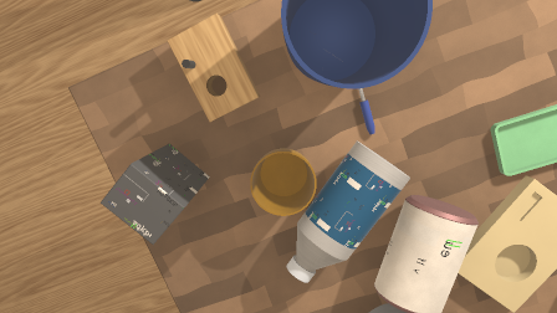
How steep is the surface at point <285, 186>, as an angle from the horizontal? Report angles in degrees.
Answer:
0
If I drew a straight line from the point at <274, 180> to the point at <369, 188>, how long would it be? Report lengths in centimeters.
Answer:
11.3
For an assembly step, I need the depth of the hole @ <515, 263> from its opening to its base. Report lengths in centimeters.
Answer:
1.4
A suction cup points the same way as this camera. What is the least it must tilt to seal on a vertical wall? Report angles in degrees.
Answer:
81
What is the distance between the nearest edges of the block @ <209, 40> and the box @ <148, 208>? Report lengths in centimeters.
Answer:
5.3
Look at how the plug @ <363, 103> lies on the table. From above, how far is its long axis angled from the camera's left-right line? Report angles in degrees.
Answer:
73
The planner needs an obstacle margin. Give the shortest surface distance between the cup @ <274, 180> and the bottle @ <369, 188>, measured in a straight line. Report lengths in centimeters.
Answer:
0.7
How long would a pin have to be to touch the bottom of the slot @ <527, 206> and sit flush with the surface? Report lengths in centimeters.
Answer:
0.4
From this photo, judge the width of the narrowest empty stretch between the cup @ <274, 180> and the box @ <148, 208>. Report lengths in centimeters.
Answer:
5.0
